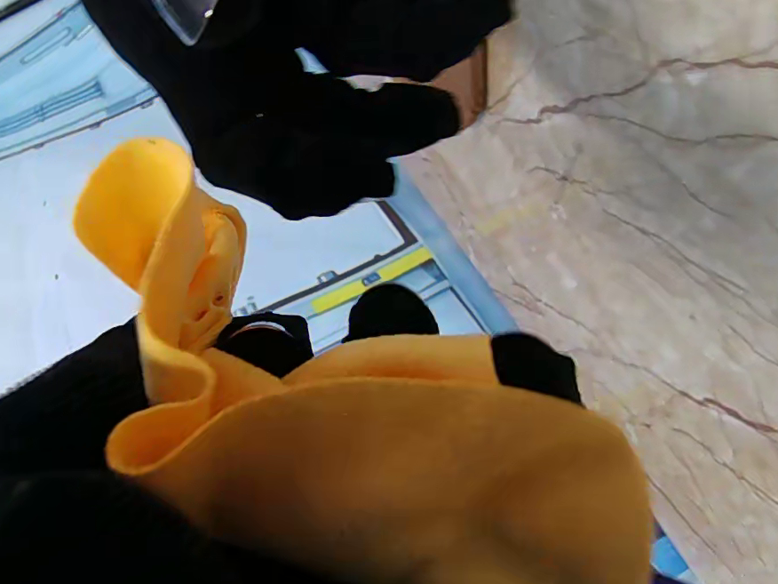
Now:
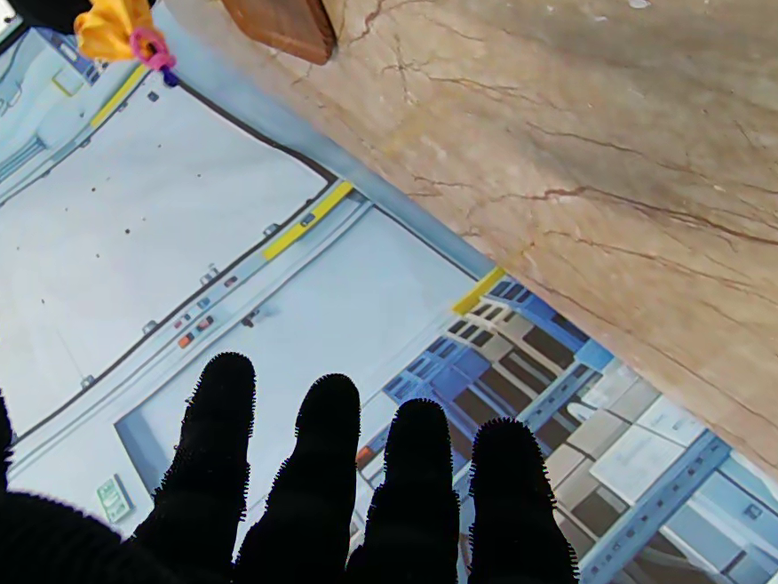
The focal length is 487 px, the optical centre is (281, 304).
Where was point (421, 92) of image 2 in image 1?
[579, 214]
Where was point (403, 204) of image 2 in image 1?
[485, 297]
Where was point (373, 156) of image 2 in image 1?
[468, 235]
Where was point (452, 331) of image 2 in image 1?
hidden
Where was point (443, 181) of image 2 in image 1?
[554, 306]
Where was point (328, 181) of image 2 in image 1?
[404, 241]
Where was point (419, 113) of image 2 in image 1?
[562, 232]
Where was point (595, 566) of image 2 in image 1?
out of view
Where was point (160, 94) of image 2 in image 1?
hidden
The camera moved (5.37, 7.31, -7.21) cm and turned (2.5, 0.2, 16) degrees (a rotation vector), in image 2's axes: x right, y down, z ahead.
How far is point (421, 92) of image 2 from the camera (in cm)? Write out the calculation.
Match in image 1: (579, 214)
Lens distortion: small
Without the rotation = (579, 214) rotated by (-2.5, -0.2, -16) degrees = (541, 159)
Disparity in x = 541 - 421 = 120 px
Pixels from centre = 541 - 281 = 260 px
Depth = (focal length × move right - pixels from centre × move ahead) / disparity = (487 × 5.37 - 260 × (-7.21)) / 120 = (2615.19 - (-1874.6)) / 120 = 4489.79 / 120 = 37.4 cm
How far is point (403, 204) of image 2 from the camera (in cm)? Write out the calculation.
Match in image 1: (485, 297)
Lens distortion: small
Without the rotation = (485, 297) rotated by (-2.5, -0.2, -16) degrees = (476, 262)
Disparity in x = 476 - 403 = 73 px
Pixels from centre = 476 - 281 = 195 px
Depth = (focal length × move right - pixels from centre × move ahead) / disparity = (487 × 5.37 - 195 × (-7.21)) / 73 = (2615.19 - (-1405.95)) / 73 = 4021.14 / 73 = 55.1 cm
